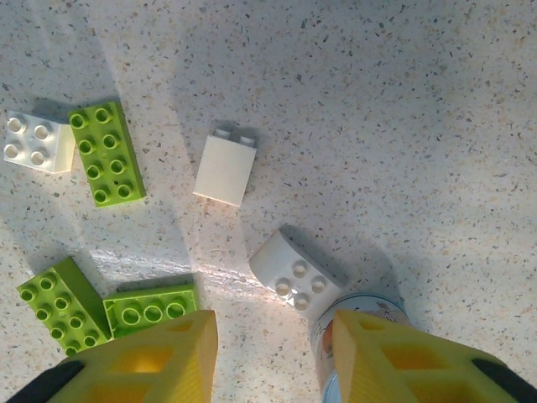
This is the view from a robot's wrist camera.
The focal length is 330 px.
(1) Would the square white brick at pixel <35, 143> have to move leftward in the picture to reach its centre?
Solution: no
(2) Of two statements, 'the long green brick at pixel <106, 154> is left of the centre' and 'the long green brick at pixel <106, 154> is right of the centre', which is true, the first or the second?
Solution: the first
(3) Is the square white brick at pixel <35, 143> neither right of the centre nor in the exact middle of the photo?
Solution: yes
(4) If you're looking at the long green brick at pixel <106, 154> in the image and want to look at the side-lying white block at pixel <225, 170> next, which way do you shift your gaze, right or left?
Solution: right
